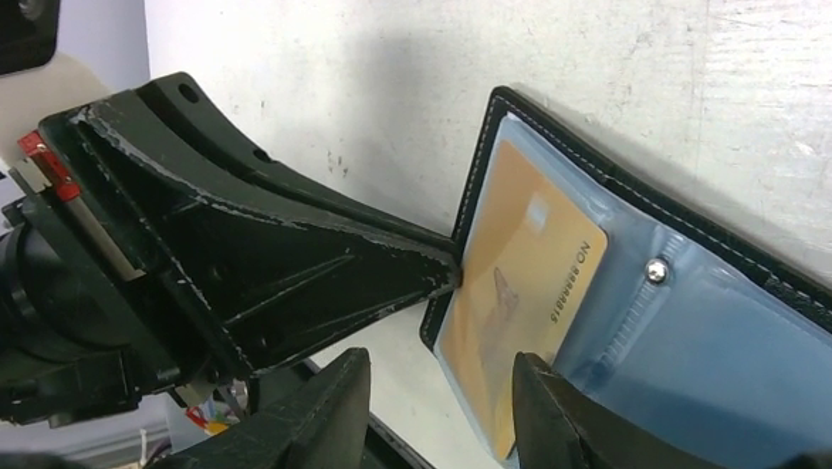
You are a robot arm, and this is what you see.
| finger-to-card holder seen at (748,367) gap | 7.3cm |
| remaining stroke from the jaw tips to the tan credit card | 3.0cm |
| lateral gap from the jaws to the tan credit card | right 2.7cm |
